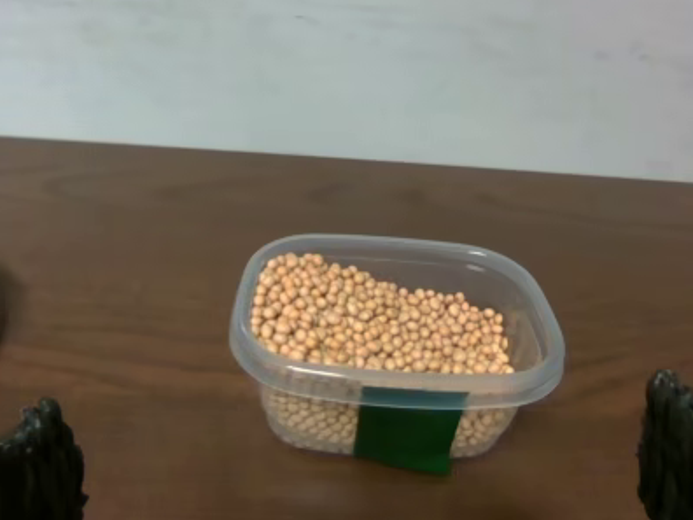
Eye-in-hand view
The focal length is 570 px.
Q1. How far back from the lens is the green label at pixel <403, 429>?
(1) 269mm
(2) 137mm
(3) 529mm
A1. 1

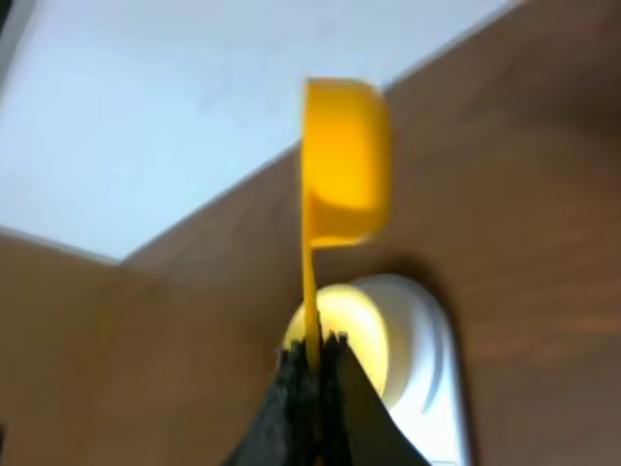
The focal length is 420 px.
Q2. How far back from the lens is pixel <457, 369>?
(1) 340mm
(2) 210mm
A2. 1

